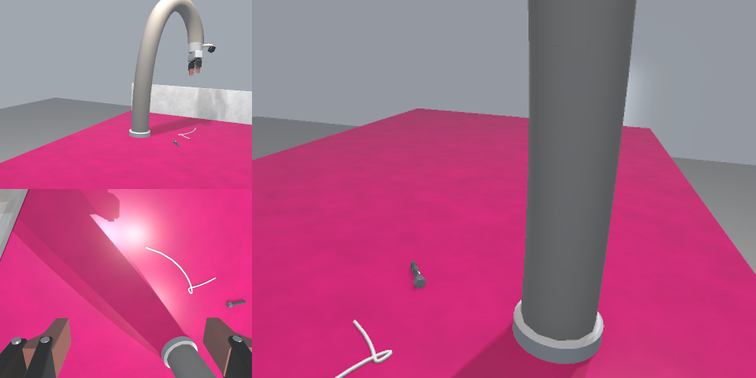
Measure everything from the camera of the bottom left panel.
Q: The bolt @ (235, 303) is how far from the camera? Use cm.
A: 46.9 centimetres
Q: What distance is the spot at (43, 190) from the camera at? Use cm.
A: 30.0 centimetres
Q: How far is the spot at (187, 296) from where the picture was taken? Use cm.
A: 44.1 centimetres
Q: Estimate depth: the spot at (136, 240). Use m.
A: 0.363 metres
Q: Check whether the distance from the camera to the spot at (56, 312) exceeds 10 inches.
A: yes
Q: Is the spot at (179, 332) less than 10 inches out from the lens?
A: no
